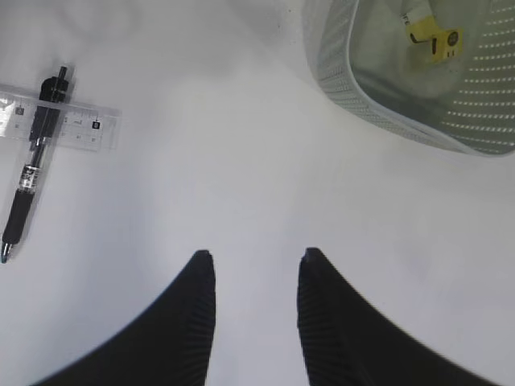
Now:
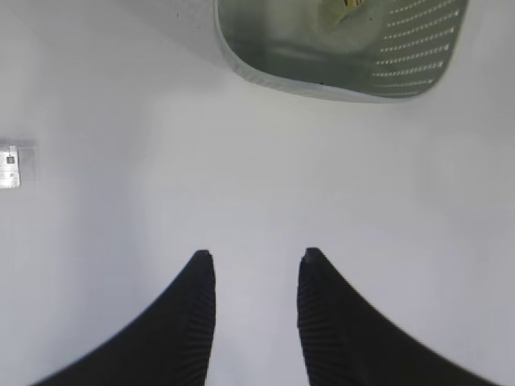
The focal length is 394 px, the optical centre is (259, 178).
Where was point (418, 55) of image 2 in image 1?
[495, 116]
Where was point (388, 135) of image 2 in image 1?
[440, 180]
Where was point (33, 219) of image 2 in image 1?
[101, 186]
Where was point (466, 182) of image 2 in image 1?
[498, 239]
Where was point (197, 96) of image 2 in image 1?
[280, 105]
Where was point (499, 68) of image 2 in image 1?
out of view
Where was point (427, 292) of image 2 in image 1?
[442, 334]
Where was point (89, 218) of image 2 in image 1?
[153, 197]
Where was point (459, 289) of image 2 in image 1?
[470, 336]
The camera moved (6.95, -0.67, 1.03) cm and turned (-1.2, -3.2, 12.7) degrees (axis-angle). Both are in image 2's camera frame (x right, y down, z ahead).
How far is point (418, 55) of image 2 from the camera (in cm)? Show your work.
Same point in image 1: (495, 116)
Lens distortion: small
With the camera's turn undone = (495, 116) rotated by (1.2, 3.2, -12.7) degrees = (506, 50)
Disparity in x = 506 - 418 = 88 px
Pixels from centre = 506 - 259 = 247 px
Depth = (focal length * move right - pixels from centre * move ahead) / disparity = (394 * 6.95 - 247 * 1.03) / 88 = (2738.3 - 254.41) / 88 = 2483.89 / 88 = 28.2 cm
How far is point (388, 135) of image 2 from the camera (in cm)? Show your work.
Same point in image 1: (440, 180)
Lens distortion: small
With the camera's turn undone = (440, 180) rotated by (1.2, 3.2, -12.7) degrees = (462, 128)
Disparity in x = 462 - 388 = 74 px
Pixels from centre = 462 - 259 = 203 px
Depth = (focal length * move right - pixels from centre * move ahead) / disparity = (394 * 6.95 - 203 * 1.03) / 74 = (2738.3 - 209.09) / 74 = 2529.21 / 74 = 34.2 cm
